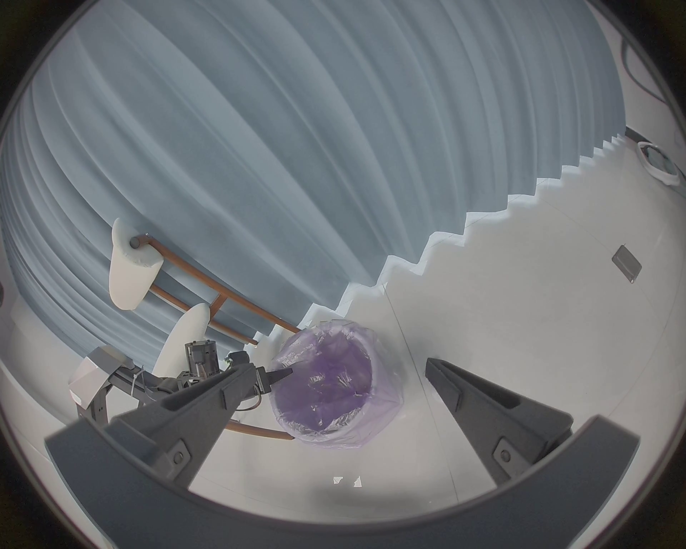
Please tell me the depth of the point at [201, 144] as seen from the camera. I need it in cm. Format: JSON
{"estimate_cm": 33.7}
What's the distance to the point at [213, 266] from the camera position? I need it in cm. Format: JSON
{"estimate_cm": 53.6}
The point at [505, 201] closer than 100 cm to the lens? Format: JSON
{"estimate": true}
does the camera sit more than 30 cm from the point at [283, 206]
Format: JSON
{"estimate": true}
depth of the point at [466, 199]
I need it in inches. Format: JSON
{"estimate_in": 23.0}
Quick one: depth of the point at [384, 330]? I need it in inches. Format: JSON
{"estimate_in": 23.9}
